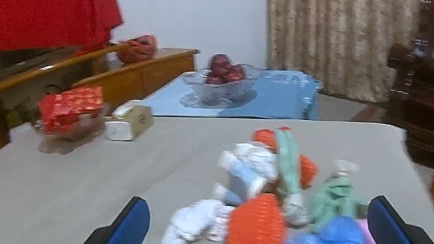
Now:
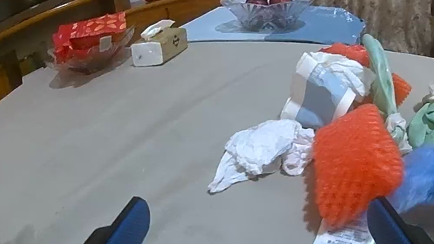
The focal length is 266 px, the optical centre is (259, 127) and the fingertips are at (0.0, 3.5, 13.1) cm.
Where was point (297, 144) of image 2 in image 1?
[220, 218]
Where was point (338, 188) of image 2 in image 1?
out of view
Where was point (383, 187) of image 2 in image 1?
out of view
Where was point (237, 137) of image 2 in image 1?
[178, 214]
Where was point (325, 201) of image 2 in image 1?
out of view
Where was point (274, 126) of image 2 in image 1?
[203, 206]
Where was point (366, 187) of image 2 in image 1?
out of view
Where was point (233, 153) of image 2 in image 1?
[174, 225]
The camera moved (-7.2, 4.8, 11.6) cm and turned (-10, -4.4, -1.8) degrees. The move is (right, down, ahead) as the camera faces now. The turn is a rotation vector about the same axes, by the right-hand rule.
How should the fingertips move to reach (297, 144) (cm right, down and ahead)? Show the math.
Match in image 1: (220, 218)
Lens distortion: too large to triangulate
Depth ≈ 27.6 cm
Right of the camera = (x - centre x) · depth / focal length = (297 - 259) · 27.6 / 266 = 3.9 cm
Down from the camera = (y - centre y) · depth / focal length = (144 - 127) · 27.6 / 266 = 1.8 cm
From the fingertips = (right, down, depth) - fingertips = (3.9, 1.8, 27.6) - (0.0, 3.5, 13.1) = (3.9, -1.7, 14.5) cm
Between the fingers? no
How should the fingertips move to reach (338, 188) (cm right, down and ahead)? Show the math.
Match in image 1: out of view, so can't triangulate
Depth ≈ 18.7 cm
Right of the camera ≈ 5.8 cm
Down from the camera ≈ 4.5 cm
From the fingertips = (right, down, depth) - fingertips = (5.8, 4.5, 18.7) - (0.0, 3.5, 13.1) = (5.8, 1.0, 5.6) cm
Between the fingers? no
